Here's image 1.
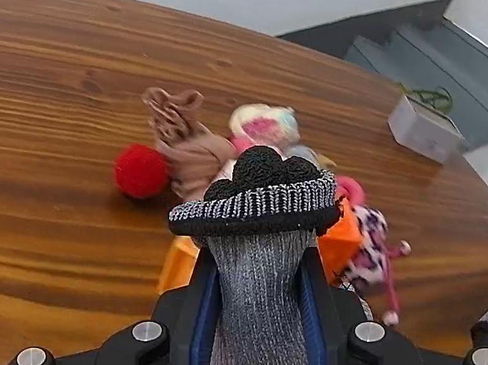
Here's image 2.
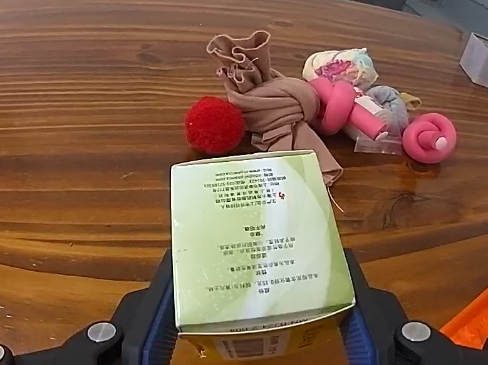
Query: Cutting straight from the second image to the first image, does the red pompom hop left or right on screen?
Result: left
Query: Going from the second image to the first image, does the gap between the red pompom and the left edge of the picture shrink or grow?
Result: shrink
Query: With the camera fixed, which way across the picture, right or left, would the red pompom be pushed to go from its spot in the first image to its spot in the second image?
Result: right
